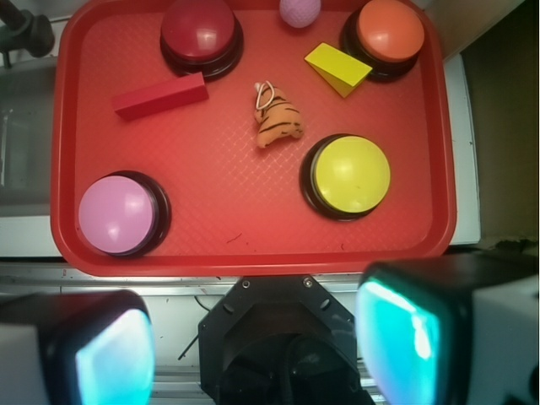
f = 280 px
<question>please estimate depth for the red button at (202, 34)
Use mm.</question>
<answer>Roughly 262 mm</answer>
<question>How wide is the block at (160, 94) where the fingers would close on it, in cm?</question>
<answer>Roughly 2.7 cm</answer>
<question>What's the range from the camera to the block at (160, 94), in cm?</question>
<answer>Roughly 26.7 cm</answer>
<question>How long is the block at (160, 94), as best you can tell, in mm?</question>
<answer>Roughly 92 mm</answer>
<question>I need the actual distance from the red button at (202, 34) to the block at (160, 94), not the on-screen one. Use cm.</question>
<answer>Roughly 7.1 cm</answer>
